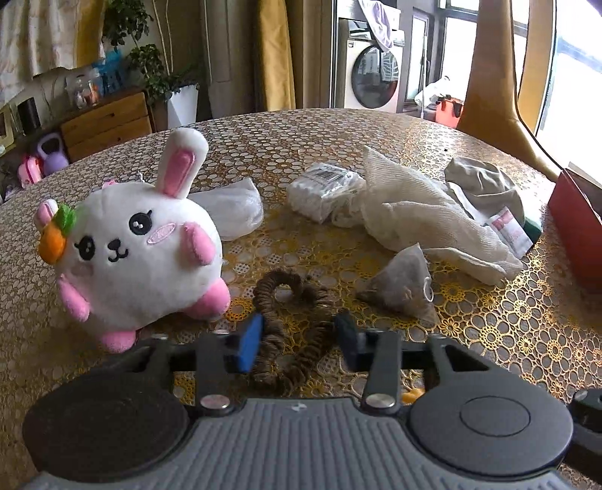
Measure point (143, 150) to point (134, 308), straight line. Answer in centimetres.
38.5
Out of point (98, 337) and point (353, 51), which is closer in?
point (98, 337)
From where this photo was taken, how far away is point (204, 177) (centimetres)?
31.8
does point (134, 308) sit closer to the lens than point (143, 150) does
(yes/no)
Yes
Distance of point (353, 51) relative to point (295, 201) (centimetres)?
168.6
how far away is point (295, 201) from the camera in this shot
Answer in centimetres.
24.9
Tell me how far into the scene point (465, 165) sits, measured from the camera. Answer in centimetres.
26.3
